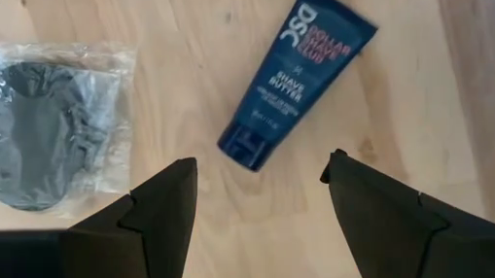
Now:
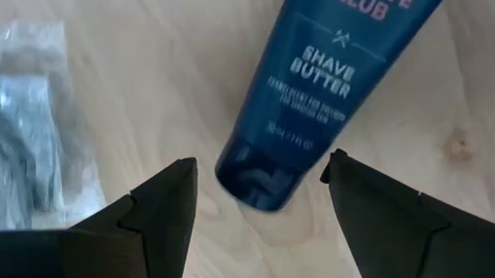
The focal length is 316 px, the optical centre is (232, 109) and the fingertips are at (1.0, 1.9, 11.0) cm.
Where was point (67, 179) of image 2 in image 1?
[109, 150]
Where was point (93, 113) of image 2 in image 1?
[140, 105]
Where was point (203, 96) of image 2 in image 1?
[213, 102]
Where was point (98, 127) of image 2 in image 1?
[139, 115]
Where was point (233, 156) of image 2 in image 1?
[230, 132]
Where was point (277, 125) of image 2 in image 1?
[259, 112]
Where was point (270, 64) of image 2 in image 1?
[258, 80]
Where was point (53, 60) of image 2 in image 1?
[124, 67]
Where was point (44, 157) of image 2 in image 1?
[100, 130]
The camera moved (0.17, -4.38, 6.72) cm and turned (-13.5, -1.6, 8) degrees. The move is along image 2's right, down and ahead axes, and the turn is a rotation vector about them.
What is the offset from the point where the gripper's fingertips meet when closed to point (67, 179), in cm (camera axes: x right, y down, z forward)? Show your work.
Same point in image 1: (109, 150)
Lens distortion: small
With the camera's turn undone = (109, 150) rotated by (13.5, 1.6, -8) degrees = (122, 91)
Shift in y = 91 - 179 = -88 px
Pixels from centre = 91 - 109 = -18 px
Depth = (focal length × move down - pixels from centre × move ahead) / shift = (316 × (-4.38) - (-18) × 6.72) / (-88) = (-1384.08 - (-120.96)) / (-88) = -1263.12 / (-88) = 14.4 cm
Right of the camera = (x - centre x) × depth / focal length = (67 - 232) × 14.4 / 316 = -7.5 cm
Down from the camera = (y - centre y) × depth / focal length = (179 - 109) × 14.4 / 316 = 3.2 cm
Offset = (right, down, depth) - fingertips = (-7.5, 3.2, 14.4) - (1.0, 1.9, 11.0) = (-8.5, 1.3, 3.4) cm
Would closing now pinch that exact spot? no
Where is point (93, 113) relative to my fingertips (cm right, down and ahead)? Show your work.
Same point in image 1: (140, 105)
Lens distortion: small
With the camera's turn undone = (140, 105) rotated by (13.5, 1.6, -8) degrees = (142, 42)
Shift in y = 42 - 113 = -71 px
Pixels from centre = 42 - 109 = -67 px
Depth = (focal length × move down - pixels from centre × move ahead) / shift = (316 × (-4.38) - (-67) × 6.72) / (-71) = (-1384.08 - (-450.24)) / (-71) = -933.84 / (-71) = 13.2 cm
Right of the camera = (x - centre x) × depth / focal length = (93 - 232) × 13.2 / 316 = -5.8 cm
Down from the camera = (y - centre y) × depth / focal length = (113 - 109) × 13.2 / 316 = 0.2 cm
Offset = (right, down, depth) - fingertips = (-5.8, 0.2, 13.2) - (1.0, 1.9, 11.0) = (-6.8, -1.7, 2.2) cm
Would closing now pinch that exact spot? no
